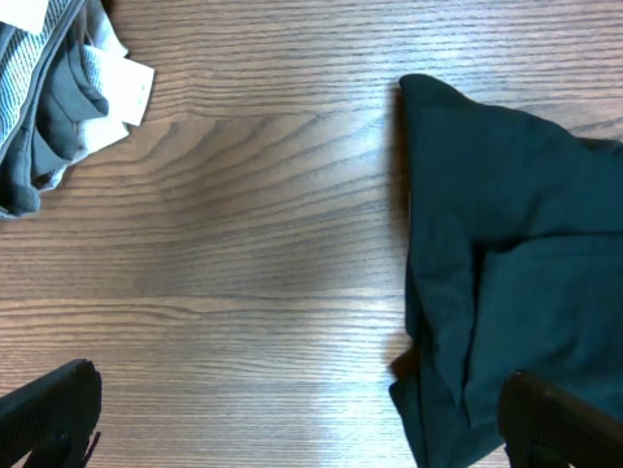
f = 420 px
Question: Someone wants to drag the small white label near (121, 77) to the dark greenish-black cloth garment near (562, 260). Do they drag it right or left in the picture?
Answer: Right

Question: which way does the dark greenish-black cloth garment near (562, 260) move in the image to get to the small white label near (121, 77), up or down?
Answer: Up

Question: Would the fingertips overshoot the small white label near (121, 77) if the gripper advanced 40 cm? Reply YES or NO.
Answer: YES

